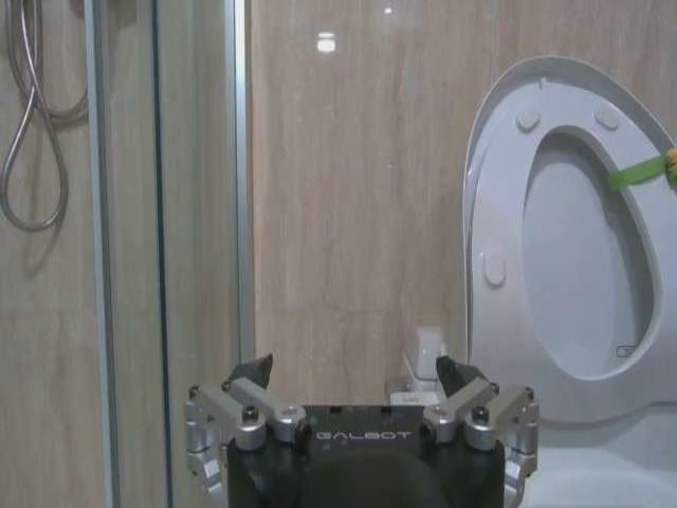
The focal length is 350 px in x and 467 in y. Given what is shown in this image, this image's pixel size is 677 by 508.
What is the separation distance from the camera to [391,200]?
2.704 ft

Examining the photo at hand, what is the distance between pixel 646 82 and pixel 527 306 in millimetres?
689

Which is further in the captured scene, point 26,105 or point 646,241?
point 26,105

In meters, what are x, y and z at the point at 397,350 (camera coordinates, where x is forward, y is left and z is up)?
(0.821, -0.139, -0.166)

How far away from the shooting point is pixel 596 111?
1.872ft

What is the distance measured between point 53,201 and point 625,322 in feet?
3.881

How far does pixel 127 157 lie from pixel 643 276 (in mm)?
1014

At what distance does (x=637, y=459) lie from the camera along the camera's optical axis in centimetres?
48.4

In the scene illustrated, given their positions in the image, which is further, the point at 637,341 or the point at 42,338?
the point at 42,338

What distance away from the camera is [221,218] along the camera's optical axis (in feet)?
2.422

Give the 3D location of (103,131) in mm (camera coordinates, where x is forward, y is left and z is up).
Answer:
(382, 261, 105)

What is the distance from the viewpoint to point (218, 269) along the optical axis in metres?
0.715

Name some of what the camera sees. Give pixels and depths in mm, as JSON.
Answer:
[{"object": "raised lid", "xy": [577, 275], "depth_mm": 579}]

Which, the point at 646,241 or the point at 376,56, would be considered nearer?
the point at 646,241

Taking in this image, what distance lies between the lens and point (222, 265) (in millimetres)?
734

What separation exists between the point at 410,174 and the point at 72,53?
31.90 inches

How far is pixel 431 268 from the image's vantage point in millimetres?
829

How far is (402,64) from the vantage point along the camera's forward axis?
2.678 feet
